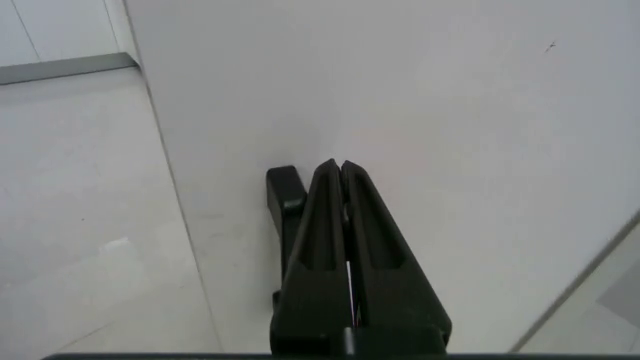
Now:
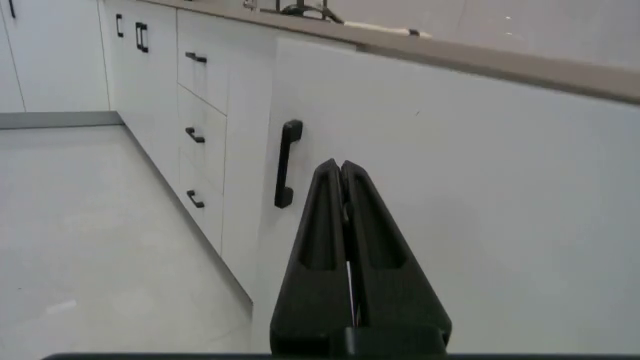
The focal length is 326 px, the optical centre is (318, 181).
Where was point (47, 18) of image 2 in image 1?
out of view
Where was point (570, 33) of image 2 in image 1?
out of view
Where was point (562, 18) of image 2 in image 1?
out of view
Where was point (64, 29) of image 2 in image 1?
out of view
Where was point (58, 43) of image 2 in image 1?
out of view
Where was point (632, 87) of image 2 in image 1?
out of view
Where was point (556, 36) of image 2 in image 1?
out of view
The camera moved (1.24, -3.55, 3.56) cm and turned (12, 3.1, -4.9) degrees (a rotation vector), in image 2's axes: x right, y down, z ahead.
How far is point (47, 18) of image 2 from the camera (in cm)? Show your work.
Same point in image 1: out of view, so can't triangulate
Depth by eye ≈ 142.2 cm
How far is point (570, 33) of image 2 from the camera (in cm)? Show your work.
Same point in image 1: out of view, so can't triangulate
Depth by eye ≈ 72.4 cm
